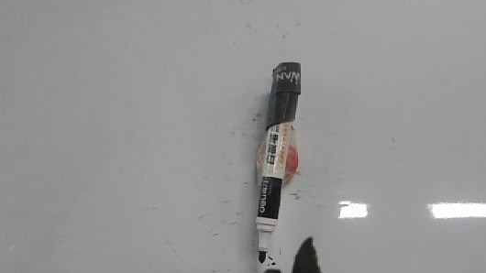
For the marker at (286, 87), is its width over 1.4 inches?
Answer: no
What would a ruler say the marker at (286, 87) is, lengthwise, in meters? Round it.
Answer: 0.14 meters
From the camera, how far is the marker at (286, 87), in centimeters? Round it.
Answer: 31 centimeters
